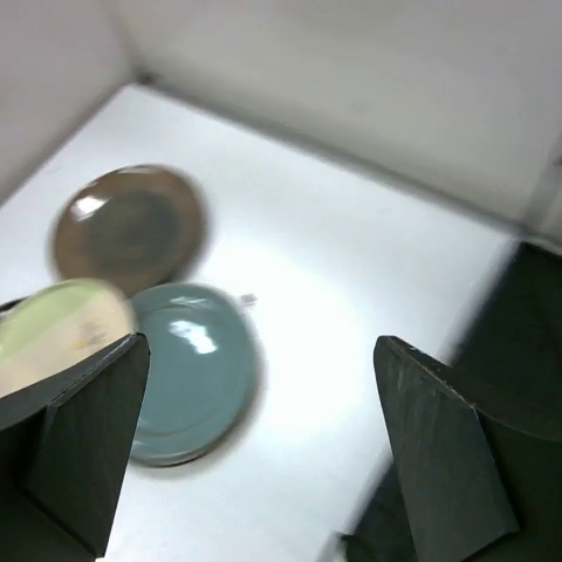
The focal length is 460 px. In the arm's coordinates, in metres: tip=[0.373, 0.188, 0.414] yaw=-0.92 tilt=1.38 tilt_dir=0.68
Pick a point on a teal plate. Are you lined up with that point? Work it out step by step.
Teal plate: at (201, 363)
Where the gripper would land if lowered vertically: (308, 486)
Error right in the image ≈ -0.124 m
Error up in the image ≈ 0.139 m
Image right, in the arm's axes = (cos(yaw), sin(yaw)) = (cos(-0.92), sin(-0.92)) = (0.606, -0.796)
Image up, in the arm's axes = (-sin(yaw), cos(yaw)) = (0.796, 0.606)
Move = error right × image right + error up × image up = -0.124 × (0.606, -0.796) + 0.139 × (0.796, 0.606) = (0.036, 0.183) m
Goal = tip + move = (0.373, 0.188) + (0.036, 0.183) = (0.409, 0.371) m
Length of the move = √(0.036² + 0.183²) = 0.187 m
Lined up (within 0.02 m)? 0.187 ≥ 0.02, so no
